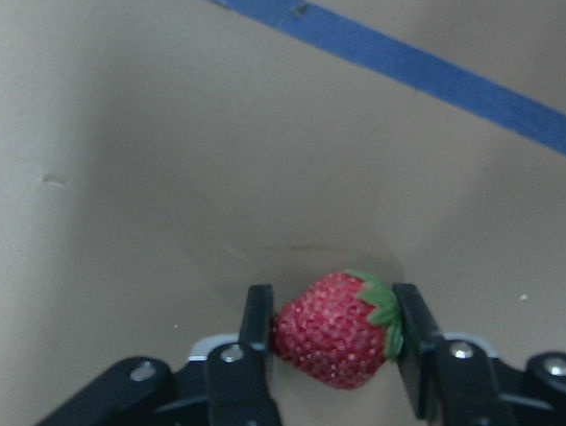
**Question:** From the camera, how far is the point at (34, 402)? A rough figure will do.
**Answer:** Approximately 18 centimeters.

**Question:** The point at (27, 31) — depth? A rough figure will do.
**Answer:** Approximately 14 centimeters.

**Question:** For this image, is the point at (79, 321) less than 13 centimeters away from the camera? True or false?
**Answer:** False.

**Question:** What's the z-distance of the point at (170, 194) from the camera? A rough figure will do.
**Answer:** Approximately 15 centimeters.

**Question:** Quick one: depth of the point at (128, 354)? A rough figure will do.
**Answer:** Approximately 17 centimeters.

